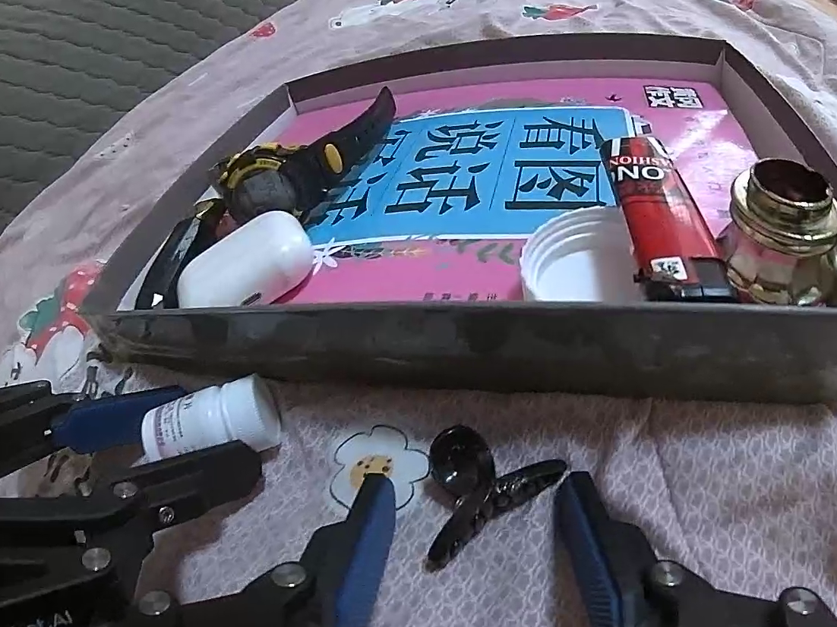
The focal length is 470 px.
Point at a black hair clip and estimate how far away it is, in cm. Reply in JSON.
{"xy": [480, 502], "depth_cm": 11.4}
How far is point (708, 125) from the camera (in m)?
0.19
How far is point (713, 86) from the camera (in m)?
0.22
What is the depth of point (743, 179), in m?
0.12
